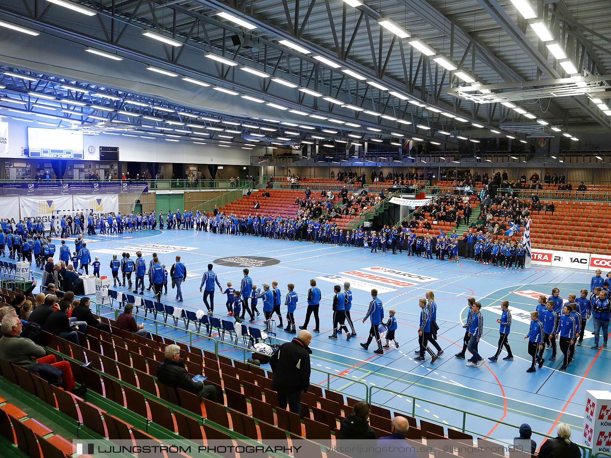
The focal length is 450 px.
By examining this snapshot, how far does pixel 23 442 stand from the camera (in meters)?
4.54

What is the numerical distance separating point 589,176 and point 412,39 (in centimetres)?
3915

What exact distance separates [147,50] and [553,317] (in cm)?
1596

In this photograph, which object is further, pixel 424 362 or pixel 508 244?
pixel 508 244

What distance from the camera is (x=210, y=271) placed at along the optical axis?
51.8 ft

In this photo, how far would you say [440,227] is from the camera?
111ft

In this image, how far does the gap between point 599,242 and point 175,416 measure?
30.1m

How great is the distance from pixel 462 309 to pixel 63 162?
138 feet

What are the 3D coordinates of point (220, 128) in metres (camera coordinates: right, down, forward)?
(-8.72, -10.32, 46.18)

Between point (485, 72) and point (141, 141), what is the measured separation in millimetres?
37952

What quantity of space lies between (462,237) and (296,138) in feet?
76.8

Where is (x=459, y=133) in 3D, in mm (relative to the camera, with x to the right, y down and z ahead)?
(13534, -8442, 39774)

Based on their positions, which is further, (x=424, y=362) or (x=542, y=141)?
(x=542, y=141)

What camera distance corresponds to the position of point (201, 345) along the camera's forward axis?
12.9 metres

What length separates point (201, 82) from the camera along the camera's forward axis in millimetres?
18838

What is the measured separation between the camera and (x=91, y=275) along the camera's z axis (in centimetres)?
1925

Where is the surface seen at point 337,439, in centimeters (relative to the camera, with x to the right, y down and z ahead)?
(37, 248, 531)

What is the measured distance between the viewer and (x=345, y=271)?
2396 centimetres

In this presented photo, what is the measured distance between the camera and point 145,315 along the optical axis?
14.7 metres

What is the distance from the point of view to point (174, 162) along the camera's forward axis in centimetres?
5243

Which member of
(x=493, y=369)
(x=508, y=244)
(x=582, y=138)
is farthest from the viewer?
(x=582, y=138)

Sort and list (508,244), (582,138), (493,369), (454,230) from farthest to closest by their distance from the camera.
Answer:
(582,138), (454,230), (508,244), (493,369)

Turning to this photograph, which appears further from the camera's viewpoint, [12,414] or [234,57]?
[234,57]
